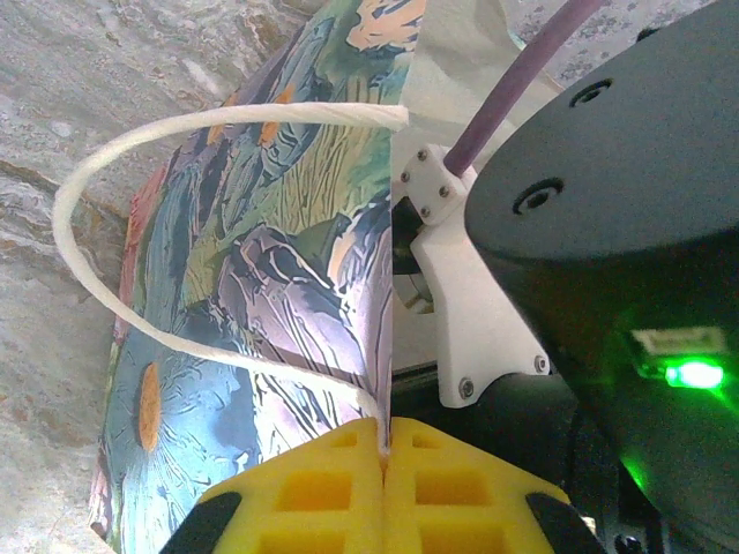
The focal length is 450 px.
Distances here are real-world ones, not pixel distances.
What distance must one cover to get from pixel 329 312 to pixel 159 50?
1.109 feet

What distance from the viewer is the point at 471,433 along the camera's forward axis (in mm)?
129

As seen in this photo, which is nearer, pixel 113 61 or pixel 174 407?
pixel 174 407

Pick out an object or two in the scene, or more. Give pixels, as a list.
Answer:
- white cord handle (66, 230)

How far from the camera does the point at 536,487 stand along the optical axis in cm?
6.4

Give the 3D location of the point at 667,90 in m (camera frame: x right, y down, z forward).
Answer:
(0.037, -0.024, 0.057)

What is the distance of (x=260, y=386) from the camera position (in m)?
0.133

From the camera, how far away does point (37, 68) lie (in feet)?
0.969

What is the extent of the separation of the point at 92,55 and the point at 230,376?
298 mm

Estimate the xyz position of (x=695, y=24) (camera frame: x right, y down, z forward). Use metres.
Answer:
(0.046, -0.036, 0.065)

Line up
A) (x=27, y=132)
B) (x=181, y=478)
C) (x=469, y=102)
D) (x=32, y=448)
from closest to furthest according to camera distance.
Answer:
(x=181, y=478) → (x=32, y=448) → (x=27, y=132) → (x=469, y=102)

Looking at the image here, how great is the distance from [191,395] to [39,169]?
0.731ft

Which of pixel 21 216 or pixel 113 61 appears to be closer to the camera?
pixel 21 216

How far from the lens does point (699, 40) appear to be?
6.1 cm

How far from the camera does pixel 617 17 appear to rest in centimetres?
62.2

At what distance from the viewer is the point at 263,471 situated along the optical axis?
0.069m

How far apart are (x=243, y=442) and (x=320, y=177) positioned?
0.083 m

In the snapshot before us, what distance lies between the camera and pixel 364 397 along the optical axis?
0.102 metres
